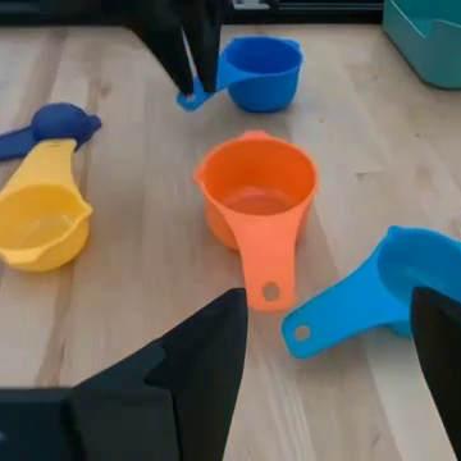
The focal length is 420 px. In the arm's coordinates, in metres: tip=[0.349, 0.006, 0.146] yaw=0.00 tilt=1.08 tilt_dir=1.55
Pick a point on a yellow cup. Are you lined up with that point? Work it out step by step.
Yellow cup: at (33, 219)
Where the gripper would land if lowered straight down: (291, 455)
Error right in the image: about -0.190 m
Error up in the image: about 0.147 m
Image right, in the arm's axes = (cos(yaw), sin(yaw)) = (cos(0.00), sin(0.00)) = (1.000, 0.000)
Image up, in the arm's axes = (-sin(yaw), cos(yaw)) = (0.000, 1.000)
Move = error right * image right + error up * image up = -0.190 * (1.000, 0.000) + 0.147 * (0.000, 1.000) = (-0.190, 0.147) m
Target = tip + move = (0.349, 0.006) + (-0.190, 0.147) = (0.159, 0.153) m
Distance to move = sqrt((-0.190)^2 + 0.147^2) = 0.240 m
Lined up (within 0.02 m)? 0.240 >= 0.02, so no
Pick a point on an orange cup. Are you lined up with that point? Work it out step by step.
Orange cup: at (255, 177)
Where the gripper would land if lowered straight down: (291, 455)
Error right in the image: about -0.031 m
Error up in the image: about 0.196 m
Image right, in the arm's axes = (cos(yaw), sin(yaw)) = (cos(0.00), sin(0.00)) = (1.000, 0.000)
Image up, in the arm's axes = (-sin(yaw), cos(yaw)) = (0.000, 1.000)
Move = error right * image right + error up * image up = -0.031 * (1.000, 0.000) + 0.196 * (0.000, 1.000) = (-0.031, 0.196) m
Target = tip + move = (0.349, 0.006) + (-0.031, 0.196) = (0.318, 0.202) m
Distance to move = sqrt((-0.031)^2 + 0.196^2) = 0.198 m
Lined up (within 0.02 m)? 0.198 >= 0.02, so no
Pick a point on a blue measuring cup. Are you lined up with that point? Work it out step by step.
Blue measuring cup: at (418, 258)
Where the gripper would land if lowered straight down: (291, 455)
Error right in the image: about 0.090 m
Error up in the image: about 0.126 m
Image right, in the arm's axes = (cos(yaw), sin(yaw)) = (cos(0.00), sin(0.00)) = (1.000, 0.000)
Image up, in the arm's axes = (-sin(yaw), cos(yaw)) = (0.000, 1.000)
Move = error right * image right + error up * image up = 0.090 * (1.000, 0.000) + 0.126 * (0.000, 1.000) = (0.090, 0.126) m
Target = tip + move = (0.349, 0.006) + (0.090, 0.126) = (0.439, 0.132) m
Distance to move = sqrt(0.090^2 + 0.126^2) = 0.155 m
Lined up (within 0.02 m)? 0.155 >= 0.02, so no
